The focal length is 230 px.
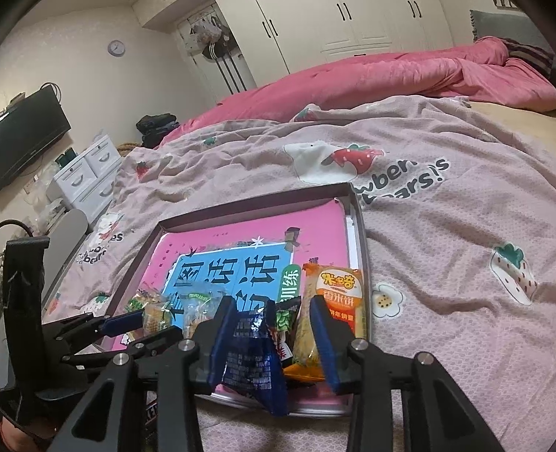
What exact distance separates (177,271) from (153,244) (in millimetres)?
85

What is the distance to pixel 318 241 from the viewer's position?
231 mm

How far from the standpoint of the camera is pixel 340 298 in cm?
14.4

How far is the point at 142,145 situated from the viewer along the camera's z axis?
5.122ft

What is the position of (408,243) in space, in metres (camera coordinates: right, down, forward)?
(0.121, 0.014, 0.185)

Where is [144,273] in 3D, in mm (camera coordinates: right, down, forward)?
(-201, 68, 292)

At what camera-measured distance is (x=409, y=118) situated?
336 millimetres

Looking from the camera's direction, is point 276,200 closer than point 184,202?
Yes

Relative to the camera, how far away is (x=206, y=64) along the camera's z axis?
2541mm

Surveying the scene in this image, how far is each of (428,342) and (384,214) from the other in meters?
0.143

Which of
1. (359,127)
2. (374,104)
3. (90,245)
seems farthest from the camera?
(90,245)

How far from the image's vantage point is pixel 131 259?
0.334m

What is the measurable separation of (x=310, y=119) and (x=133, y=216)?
17.60 inches

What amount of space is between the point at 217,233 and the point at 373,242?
0.203m

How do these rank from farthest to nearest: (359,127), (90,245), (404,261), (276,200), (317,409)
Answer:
1. (90,245)
2. (359,127)
3. (276,200)
4. (404,261)
5. (317,409)

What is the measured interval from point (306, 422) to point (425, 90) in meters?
0.825

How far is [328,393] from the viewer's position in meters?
0.111

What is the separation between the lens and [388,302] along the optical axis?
0.159 metres

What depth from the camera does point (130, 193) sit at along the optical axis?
60.6cm

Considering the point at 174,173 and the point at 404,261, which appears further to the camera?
the point at 174,173

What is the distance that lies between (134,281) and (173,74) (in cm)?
315.8

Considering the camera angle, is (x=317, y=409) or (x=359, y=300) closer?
(x=317, y=409)

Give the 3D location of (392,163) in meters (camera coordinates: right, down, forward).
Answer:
(0.137, -0.078, 0.241)
